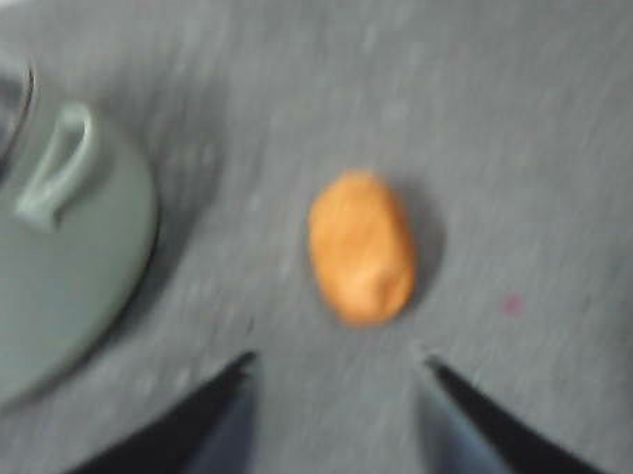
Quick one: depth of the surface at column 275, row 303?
40.1 cm

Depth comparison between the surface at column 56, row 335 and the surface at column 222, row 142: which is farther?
the surface at column 222, row 142

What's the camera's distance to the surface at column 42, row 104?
38.4 cm

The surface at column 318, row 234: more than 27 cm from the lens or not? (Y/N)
Y

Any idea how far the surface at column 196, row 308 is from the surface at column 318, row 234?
12.5 cm

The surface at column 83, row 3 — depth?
73.0 cm

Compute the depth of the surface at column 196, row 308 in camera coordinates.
42.5 cm

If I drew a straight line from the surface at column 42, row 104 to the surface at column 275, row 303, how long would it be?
18.1 cm

